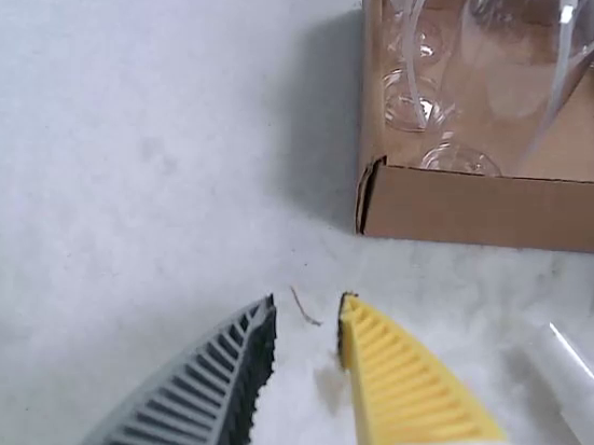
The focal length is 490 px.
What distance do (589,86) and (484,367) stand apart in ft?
0.55

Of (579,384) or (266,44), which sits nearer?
(579,384)

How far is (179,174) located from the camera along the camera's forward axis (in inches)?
8.70

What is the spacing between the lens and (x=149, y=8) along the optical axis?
277 mm

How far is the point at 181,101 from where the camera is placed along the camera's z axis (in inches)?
9.51

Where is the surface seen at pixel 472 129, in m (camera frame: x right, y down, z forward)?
(0.086, -0.045, 0.234)

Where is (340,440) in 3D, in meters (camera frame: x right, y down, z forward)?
(0.015, 0.075, 0.170)

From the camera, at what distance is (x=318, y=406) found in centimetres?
17.5

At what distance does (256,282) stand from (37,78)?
0.532ft

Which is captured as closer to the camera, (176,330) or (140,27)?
(176,330)

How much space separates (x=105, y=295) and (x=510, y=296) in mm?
159

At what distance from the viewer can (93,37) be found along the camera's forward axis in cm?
26.6

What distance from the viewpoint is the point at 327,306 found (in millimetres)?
191

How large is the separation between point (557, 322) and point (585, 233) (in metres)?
0.04

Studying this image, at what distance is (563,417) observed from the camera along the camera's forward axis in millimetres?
171

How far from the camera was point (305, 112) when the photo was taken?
235 millimetres

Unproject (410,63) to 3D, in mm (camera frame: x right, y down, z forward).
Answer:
(58, -81, 245)

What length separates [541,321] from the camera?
18.6 cm

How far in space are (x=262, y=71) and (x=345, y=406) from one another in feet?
0.54

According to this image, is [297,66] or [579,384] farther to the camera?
[297,66]

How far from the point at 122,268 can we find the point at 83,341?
0.03 m
